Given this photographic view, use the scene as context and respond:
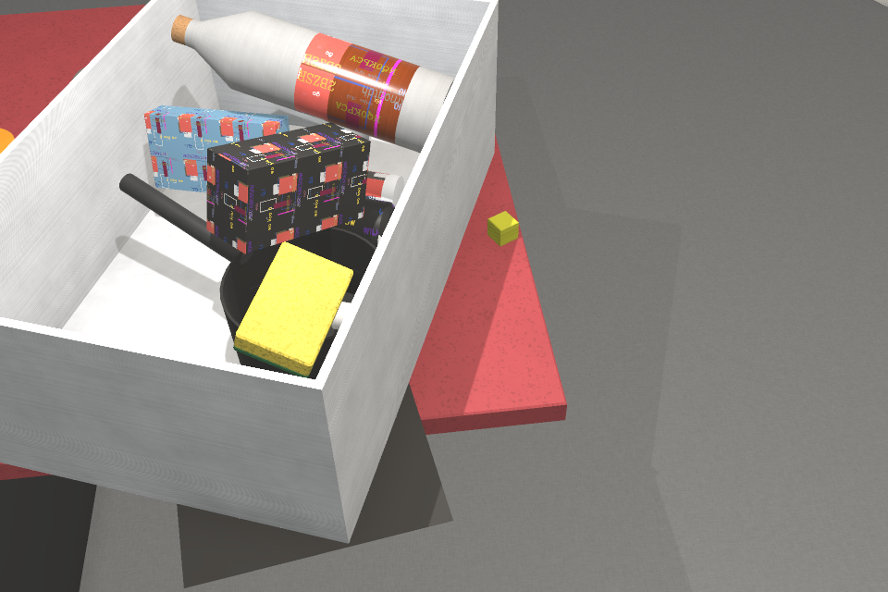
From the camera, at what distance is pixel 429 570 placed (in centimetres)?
171.1

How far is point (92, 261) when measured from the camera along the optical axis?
1069 millimetres

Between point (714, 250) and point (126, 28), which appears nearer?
point (126, 28)

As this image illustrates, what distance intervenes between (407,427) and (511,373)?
0.418ft

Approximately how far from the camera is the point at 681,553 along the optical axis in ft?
5.663

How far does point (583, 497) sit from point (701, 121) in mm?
1326

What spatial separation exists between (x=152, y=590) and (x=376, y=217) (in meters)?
0.994

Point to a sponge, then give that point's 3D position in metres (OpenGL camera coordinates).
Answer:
(293, 310), at (-0.138, -0.013, -0.860)

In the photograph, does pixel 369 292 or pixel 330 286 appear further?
pixel 330 286

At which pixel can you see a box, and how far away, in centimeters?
(286,185), 92.3 centimeters

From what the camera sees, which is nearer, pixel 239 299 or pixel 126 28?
pixel 239 299

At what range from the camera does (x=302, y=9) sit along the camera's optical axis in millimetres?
1162

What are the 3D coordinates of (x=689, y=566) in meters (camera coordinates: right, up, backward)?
(0.448, -0.494, -1.708)

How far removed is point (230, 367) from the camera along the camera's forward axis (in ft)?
2.309

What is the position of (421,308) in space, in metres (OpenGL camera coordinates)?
(-0.024, -0.013, -0.972)

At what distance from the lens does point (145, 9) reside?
109.1 centimetres

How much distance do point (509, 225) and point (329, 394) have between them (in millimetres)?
458

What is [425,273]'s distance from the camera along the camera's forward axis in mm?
960

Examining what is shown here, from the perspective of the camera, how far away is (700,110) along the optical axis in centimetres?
271.9
